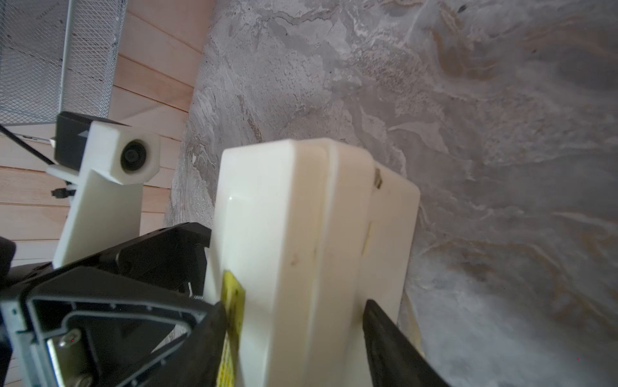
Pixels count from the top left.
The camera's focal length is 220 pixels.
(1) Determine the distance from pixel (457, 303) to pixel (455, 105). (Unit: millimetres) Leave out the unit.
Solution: 98
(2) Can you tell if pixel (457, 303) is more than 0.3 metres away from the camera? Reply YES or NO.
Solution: NO
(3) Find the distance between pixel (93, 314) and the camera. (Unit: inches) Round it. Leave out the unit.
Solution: 3
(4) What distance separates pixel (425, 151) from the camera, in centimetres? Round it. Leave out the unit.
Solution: 13
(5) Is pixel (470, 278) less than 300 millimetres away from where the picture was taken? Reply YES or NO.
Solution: YES
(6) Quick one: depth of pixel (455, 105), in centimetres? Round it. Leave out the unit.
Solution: 12
